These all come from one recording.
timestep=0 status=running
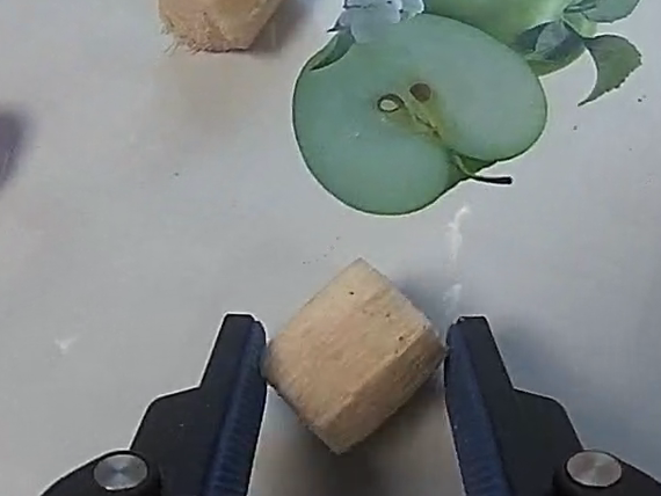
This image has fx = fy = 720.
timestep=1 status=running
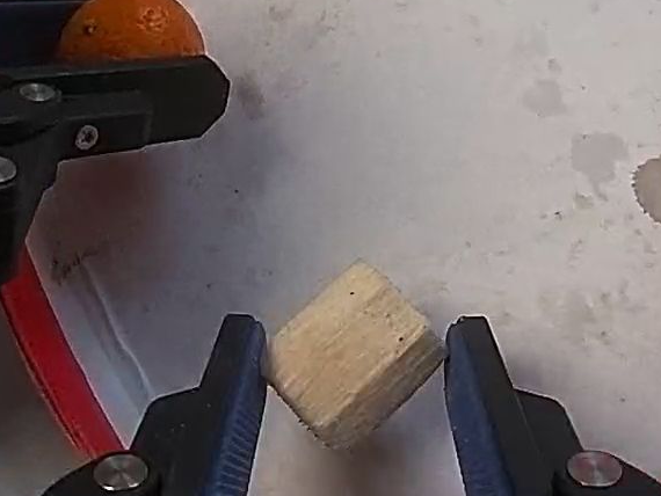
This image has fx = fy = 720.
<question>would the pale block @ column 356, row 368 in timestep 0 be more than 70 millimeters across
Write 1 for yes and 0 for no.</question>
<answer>0</answer>
